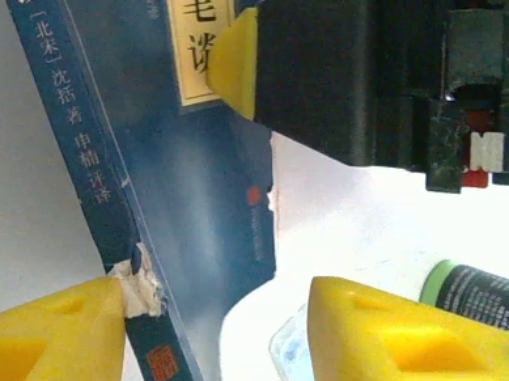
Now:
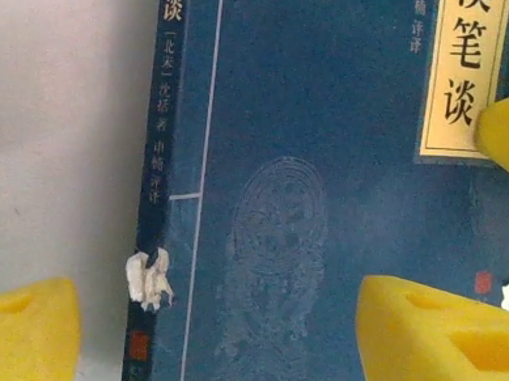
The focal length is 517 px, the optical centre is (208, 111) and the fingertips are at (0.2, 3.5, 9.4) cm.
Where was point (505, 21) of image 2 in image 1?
out of view
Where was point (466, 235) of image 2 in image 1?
[236, 162]
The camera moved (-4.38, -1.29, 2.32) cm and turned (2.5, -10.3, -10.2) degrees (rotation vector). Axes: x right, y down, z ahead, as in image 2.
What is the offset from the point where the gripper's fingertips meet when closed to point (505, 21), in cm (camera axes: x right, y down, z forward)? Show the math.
In image 1: out of view, so can't triangulate
Estimated depth: about 16.4 cm
Right of the camera = (x - centre x) * depth / focal length = (505 - 208) * 16.4 / 517 = 9.4 cm
Down from the camera = (y - centre y) * depth / focal length = (21 - 111) * 16.4 / 517 = -2.9 cm
Offset = (right, down, depth) - fingertips = (9.4, -2.9, 16.4) - (0.2, 3.5, 9.4) = (9.2, -6.4, 7.0) cm
Would closing now pinch that exact spot? no
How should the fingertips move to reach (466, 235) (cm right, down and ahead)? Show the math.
In image 1: (236, 162)
Lens distortion: small
With the camera's turn undone = (236, 162) rotated by (-2.5, 10.3, 10.2) degrees = (319, 199)
Shift in x = 319 - 466 = -147 px
Pixels from centre = 319 - 208 = 111 px
Depth = (focal length * move right - pixels from centre * move ahead) / shift = (517 * (-4.38) - 111 * 2.32) / (-147) = (-2264.46 - 257.52) / (-147) = -2521.98 / (-147) = 17.2 cm
Right of the camera = (x - centre x) * depth / focal length = (466 - 208) * 17.2 / 517 = 8.6 cm
Down from the camera = (y - centre y) * depth / focal length = (235 - 111) * 17.2 / 517 = 4.1 cm
Offset = (right, down, depth) - fingertips = (8.6, 4.1, 17.2) - (0.2, 3.5, 9.4) = (8.4, 0.6, 7.8) cm
Would closing now pinch that exact spot? no
